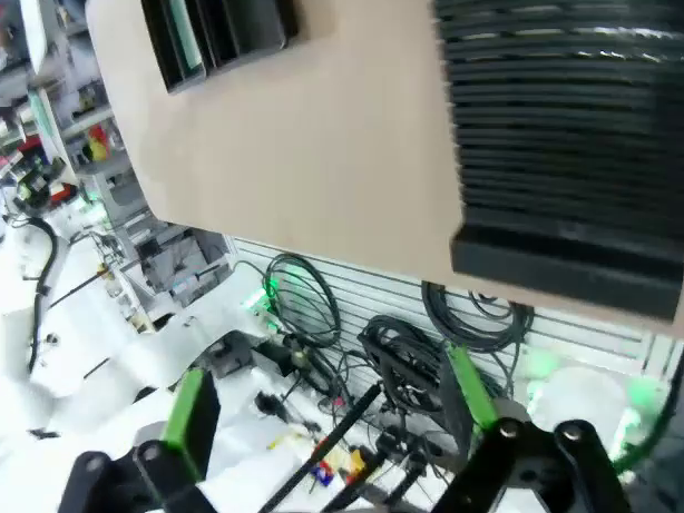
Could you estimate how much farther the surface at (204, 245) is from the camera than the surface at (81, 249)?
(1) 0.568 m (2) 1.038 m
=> 1
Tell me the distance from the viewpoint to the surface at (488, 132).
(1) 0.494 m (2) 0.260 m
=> 2
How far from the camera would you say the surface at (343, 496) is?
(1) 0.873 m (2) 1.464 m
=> 1
